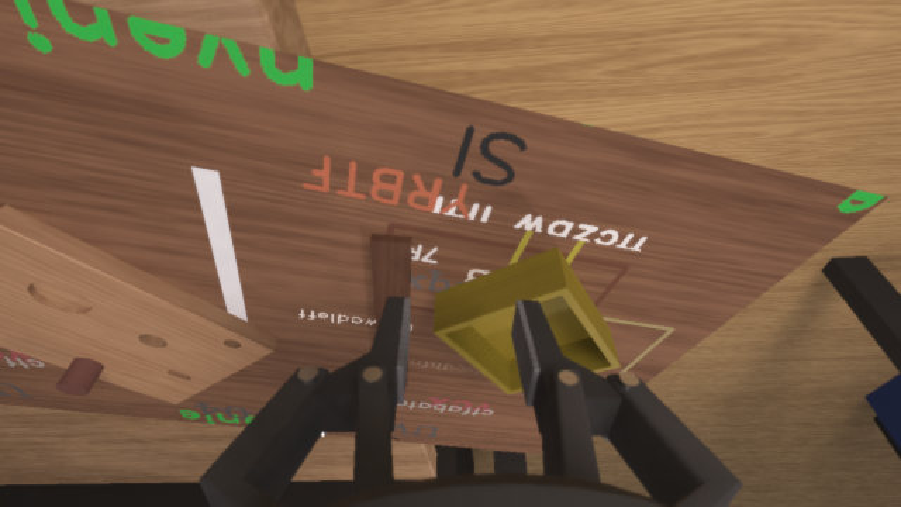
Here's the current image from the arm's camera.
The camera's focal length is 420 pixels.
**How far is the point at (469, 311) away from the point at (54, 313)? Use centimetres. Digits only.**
22

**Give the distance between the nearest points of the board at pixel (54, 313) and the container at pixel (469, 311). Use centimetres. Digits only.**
11

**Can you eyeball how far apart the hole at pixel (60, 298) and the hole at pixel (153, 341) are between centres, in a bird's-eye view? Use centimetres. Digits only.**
5

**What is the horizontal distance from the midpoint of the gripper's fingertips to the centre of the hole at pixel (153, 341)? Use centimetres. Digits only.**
20

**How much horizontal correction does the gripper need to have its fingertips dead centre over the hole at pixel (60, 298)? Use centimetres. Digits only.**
21

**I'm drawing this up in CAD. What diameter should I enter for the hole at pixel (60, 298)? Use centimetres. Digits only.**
3

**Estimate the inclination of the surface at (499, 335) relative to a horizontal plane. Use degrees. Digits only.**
0

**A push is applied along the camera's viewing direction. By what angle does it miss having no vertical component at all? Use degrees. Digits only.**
43

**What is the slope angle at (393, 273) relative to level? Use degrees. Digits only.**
0

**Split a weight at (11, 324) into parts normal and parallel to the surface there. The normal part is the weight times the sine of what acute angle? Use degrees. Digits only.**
90

